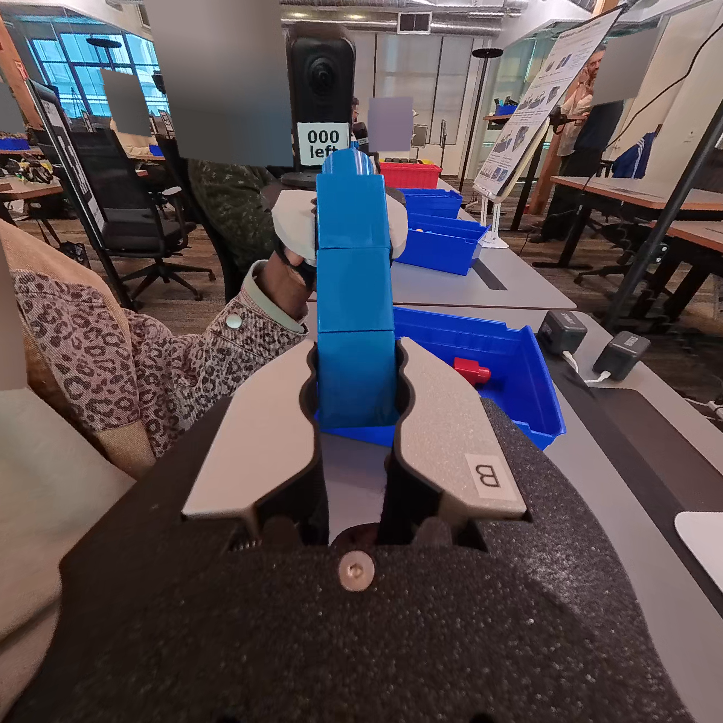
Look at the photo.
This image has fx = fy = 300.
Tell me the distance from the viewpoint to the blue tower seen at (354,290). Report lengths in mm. 119
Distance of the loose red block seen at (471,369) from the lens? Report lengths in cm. 47.9
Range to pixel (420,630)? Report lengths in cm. 4.4
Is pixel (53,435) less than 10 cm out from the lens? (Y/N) N
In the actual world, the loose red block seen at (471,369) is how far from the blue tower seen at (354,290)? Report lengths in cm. 40.4
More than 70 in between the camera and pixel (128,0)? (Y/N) Y
